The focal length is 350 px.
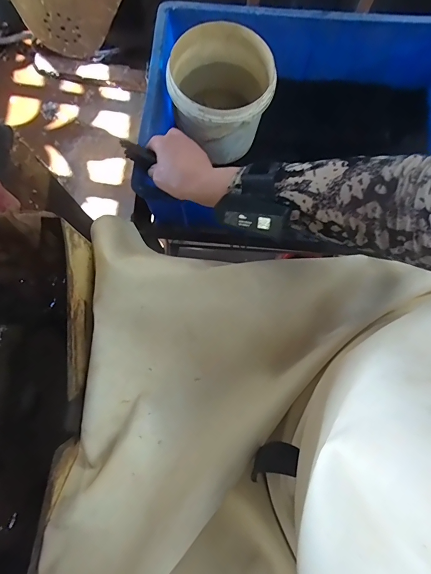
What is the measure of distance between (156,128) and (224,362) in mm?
380

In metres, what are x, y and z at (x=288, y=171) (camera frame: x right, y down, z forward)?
(0.073, -0.114, 0.350)

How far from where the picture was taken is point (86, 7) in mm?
1060

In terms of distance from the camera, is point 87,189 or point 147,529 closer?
point 147,529

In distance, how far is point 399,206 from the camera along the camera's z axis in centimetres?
28.8

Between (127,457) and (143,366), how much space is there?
98 mm

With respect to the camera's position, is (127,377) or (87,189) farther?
(87,189)

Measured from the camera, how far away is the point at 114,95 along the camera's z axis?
4.699 ft

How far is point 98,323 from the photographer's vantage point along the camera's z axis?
1.266ft

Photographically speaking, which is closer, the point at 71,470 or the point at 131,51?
the point at 71,470

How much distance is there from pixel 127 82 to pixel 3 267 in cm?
117.7

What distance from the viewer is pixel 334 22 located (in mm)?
575

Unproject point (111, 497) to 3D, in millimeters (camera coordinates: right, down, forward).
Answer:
(-107, 216, 364)

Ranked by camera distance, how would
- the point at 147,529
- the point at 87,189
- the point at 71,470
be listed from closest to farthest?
the point at 147,529 < the point at 71,470 < the point at 87,189

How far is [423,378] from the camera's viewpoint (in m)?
0.160

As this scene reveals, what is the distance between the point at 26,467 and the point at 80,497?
20.7 centimetres

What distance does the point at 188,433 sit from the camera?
0.385 metres

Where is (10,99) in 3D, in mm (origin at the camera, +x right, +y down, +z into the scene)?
(-814, -747, 1408)

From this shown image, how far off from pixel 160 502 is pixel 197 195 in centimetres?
33.0

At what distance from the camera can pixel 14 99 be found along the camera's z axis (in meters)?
1.409

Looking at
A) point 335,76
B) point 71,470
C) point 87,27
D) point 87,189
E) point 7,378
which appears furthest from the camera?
point 87,189

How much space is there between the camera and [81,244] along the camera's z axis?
44.4cm

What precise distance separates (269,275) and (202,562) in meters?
0.294
